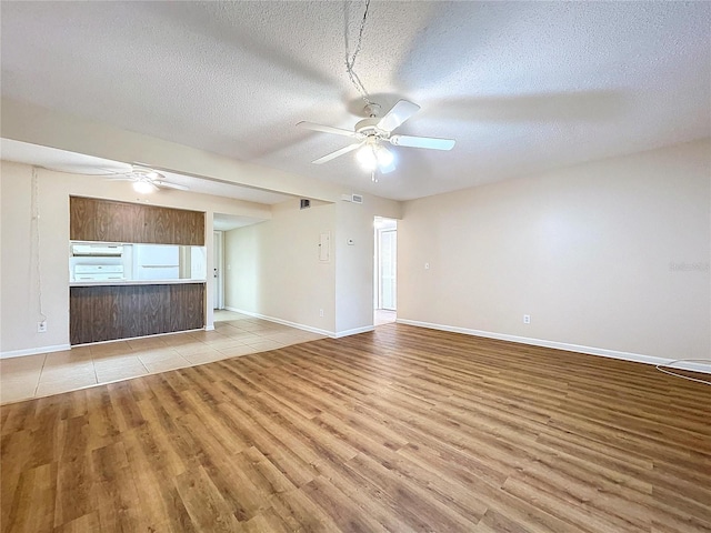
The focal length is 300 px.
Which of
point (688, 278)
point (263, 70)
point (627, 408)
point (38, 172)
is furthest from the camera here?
point (38, 172)

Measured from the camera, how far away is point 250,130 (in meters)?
2.86

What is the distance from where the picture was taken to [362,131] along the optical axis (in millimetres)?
2422

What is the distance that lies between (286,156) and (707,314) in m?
4.96

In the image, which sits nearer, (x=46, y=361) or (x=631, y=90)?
(x=631, y=90)

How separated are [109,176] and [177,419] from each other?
11.2ft

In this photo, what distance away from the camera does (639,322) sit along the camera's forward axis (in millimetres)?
3568

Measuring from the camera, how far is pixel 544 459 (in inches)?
71.5

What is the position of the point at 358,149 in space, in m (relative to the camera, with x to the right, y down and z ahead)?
(0.03, -1.14, 2.89)

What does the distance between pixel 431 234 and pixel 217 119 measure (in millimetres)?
4080

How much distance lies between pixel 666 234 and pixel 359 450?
413cm

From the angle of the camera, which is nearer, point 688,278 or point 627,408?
point 627,408

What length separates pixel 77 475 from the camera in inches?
66.2

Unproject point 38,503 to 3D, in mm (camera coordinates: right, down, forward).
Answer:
(-1576, 1178, 1478)

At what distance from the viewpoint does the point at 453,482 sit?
1.63 metres

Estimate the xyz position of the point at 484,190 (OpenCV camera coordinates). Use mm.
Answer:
(2137, -1256, 4910)

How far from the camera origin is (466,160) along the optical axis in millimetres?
3707

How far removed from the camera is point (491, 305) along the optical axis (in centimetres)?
485

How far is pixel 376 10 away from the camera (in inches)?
60.5

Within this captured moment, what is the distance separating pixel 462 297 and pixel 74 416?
16.5 ft

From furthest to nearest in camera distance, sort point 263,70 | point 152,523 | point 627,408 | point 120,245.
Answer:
point 120,245 > point 627,408 > point 263,70 > point 152,523

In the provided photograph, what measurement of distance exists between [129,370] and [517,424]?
3.94m

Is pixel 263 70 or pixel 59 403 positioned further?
pixel 59 403
